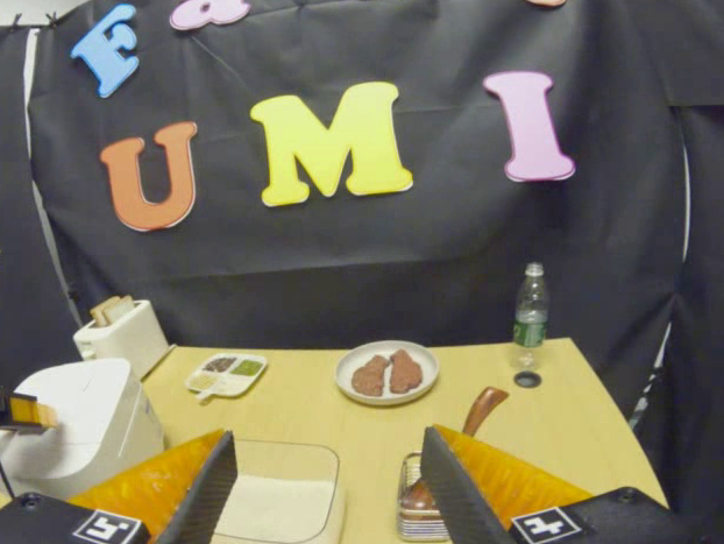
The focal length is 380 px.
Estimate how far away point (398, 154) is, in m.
0.794
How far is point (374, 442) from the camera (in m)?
0.522
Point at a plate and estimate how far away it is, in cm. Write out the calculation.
Position in the image: (380, 348)
Endpoints: (335, 373), (438, 373)
Size in the image = 438 − 335 = 103 px
True size ≈ 19.6 cm
Depth = focal length × true size / size in the image = 380 × 19.6 / 103 = 72.3 cm
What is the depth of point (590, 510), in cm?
6.1
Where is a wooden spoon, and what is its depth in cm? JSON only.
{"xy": [416, 500], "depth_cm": 34.9}
